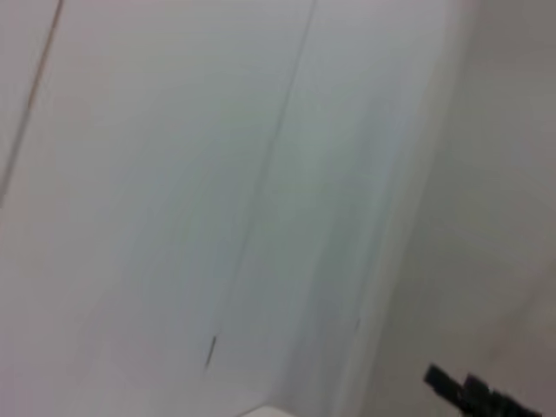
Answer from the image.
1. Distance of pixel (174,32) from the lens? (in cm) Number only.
51.1
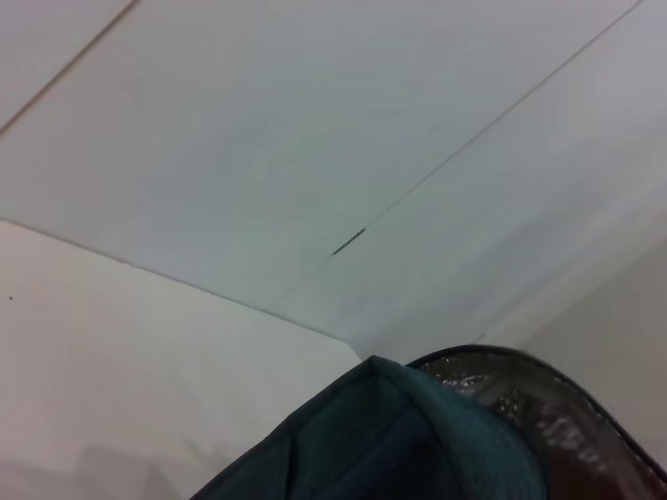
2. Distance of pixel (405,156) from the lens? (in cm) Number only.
59.3
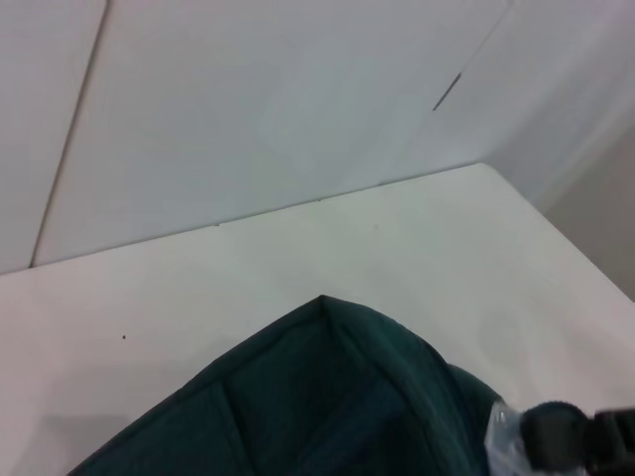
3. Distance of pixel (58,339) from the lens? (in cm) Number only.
36.2
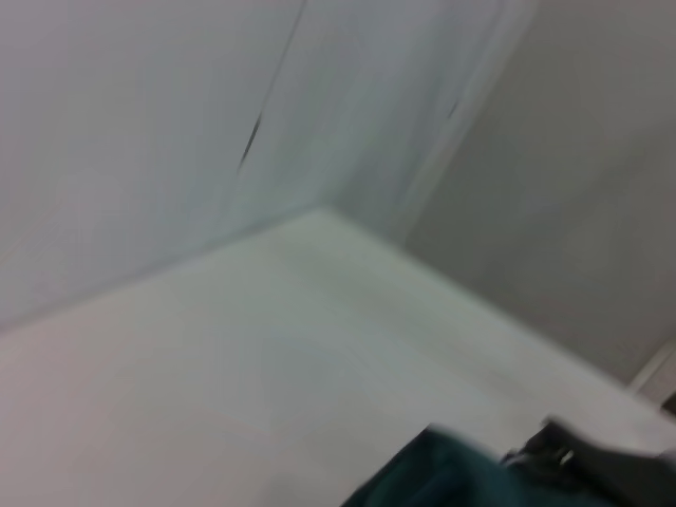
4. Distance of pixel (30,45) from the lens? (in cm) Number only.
30.4
